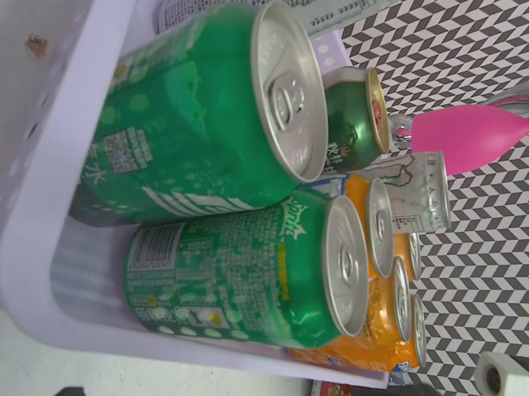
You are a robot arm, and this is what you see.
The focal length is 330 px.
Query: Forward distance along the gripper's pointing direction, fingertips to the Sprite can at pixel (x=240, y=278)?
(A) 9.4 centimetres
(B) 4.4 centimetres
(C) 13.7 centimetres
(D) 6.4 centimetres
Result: B
